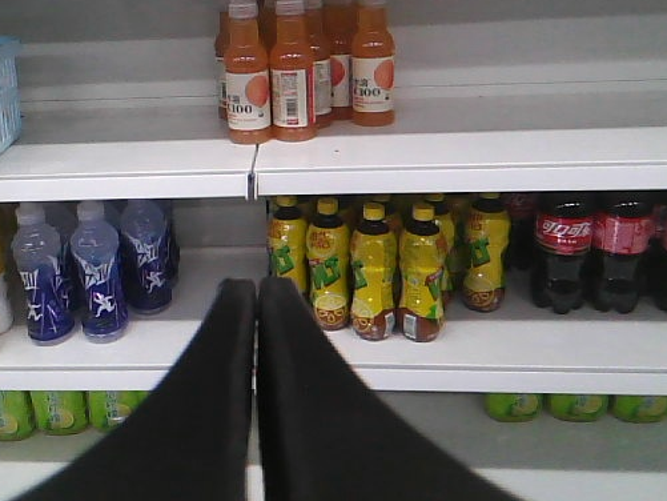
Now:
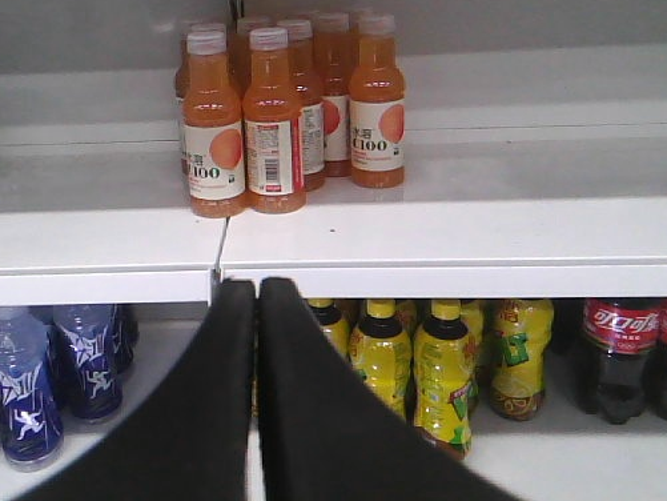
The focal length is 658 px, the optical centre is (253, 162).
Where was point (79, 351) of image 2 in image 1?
[140, 253]
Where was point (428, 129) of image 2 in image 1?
[413, 86]
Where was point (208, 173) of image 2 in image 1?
[243, 109]
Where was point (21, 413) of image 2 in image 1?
[99, 296]
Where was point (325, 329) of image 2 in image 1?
[331, 231]
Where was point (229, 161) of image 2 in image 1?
[259, 100]
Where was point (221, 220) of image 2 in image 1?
[252, 146]
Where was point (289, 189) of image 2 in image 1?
[304, 123]
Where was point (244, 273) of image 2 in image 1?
[272, 177]
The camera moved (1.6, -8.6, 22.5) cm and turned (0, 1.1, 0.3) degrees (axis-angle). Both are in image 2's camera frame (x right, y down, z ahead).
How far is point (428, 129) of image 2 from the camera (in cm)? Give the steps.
In image 1: (413, 86)
Lens distortion: small
Without the rotation = (413, 86) rotated by (0, -1.1, -0.3) degrees = (399, 86)
Disparity in y = 86 - 129 = -43 px
Pixels from centre = 86 - 162 = -76 px
Depth = (focal length * move down - pixels from centre * move ahead) / disparity = (658 * (-8.6) - (-76) * 22.5) / (-43) = (-5658.8 - (-1710)) / (-43) = -3948.8 / (-43) = 91.8 cm
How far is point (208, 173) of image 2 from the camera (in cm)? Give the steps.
In image 1: (243, 109)
Lens distortion: small
Without the rotation = (243, 109) rotated by (0, -1.1, -0.3) degrees = (230, 109)
Disparity in y = 109 - 173 = -64 px
Pixels from centre = 109 - 162 = -53 px
Depth = (focal length * move down - pixels from centre * move ahead) / disparity = (658 * (-8.6) - (-53) * 22.5) / (-64) = (-5658.8 - (-1192.5)) / (-64) = -4466.3 / (-64) = 69.8 cm
